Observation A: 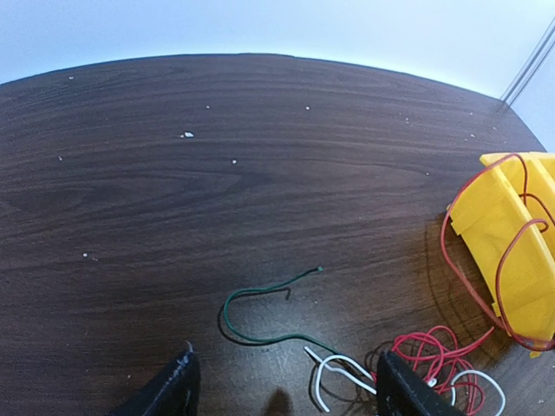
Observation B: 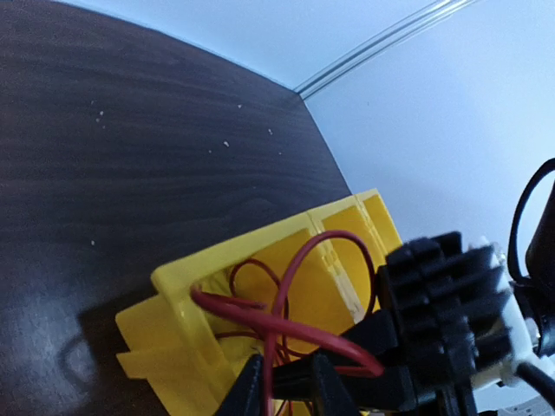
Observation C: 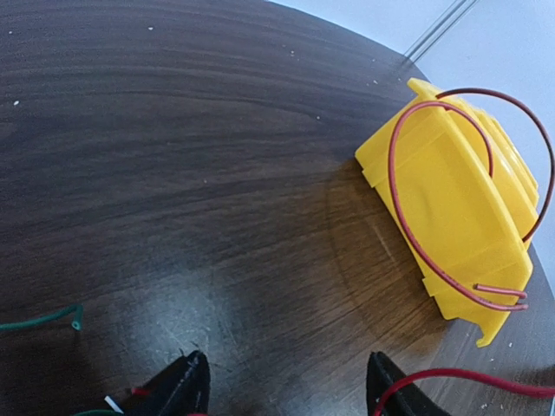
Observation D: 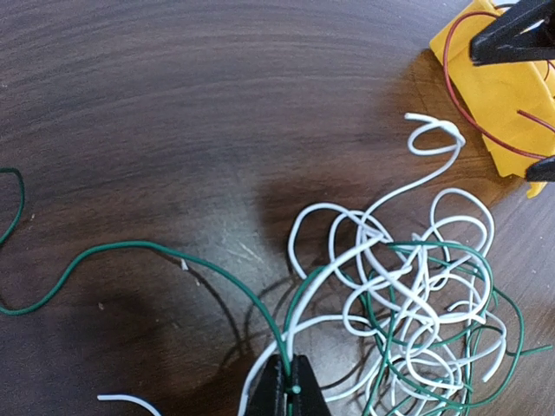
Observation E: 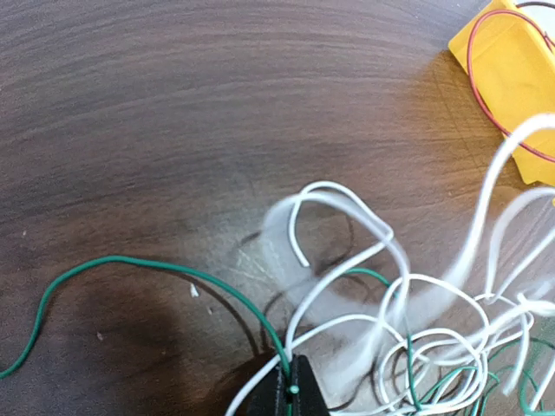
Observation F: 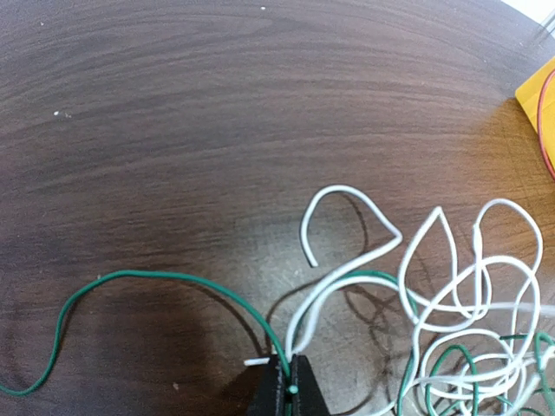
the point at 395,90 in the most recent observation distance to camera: 15.6 cm
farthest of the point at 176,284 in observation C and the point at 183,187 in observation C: the point at 183,187 in observation C
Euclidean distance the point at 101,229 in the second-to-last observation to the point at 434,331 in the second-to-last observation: 14.9 cm
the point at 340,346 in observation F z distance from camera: 10.3 cm
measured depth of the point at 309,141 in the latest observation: 13.0 cm
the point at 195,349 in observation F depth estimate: 9.3 cm
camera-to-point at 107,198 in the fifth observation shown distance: 9.5 cm
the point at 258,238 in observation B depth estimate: 13.3 cm
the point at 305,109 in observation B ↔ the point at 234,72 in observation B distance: 22.1 cm
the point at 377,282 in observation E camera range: 11.8 cm
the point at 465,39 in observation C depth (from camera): 51.3 cm
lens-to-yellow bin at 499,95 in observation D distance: 18.4 cm
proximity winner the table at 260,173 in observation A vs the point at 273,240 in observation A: the point at 273,240 in observation A
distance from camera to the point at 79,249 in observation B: 13.1 cm
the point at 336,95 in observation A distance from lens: 34.5 cm
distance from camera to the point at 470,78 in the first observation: 51.7 cm
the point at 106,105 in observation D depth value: 11.5 cm
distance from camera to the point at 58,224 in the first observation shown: 18.0 cm
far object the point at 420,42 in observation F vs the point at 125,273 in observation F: the point at 420,42 in observation F
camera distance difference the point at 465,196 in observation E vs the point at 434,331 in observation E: 3.5 cm
